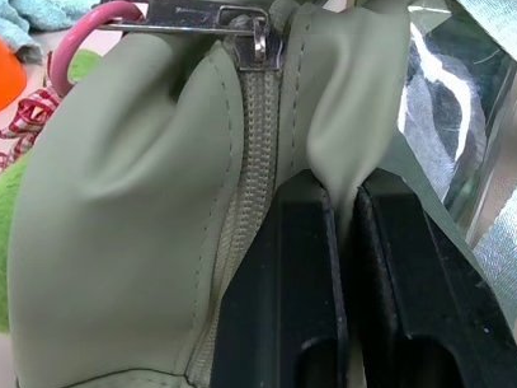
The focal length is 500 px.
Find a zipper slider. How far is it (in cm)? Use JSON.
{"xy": [168, 15], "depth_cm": 9.7}
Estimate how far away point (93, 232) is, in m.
0.088
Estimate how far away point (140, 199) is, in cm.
8.8
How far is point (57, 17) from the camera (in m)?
0.452
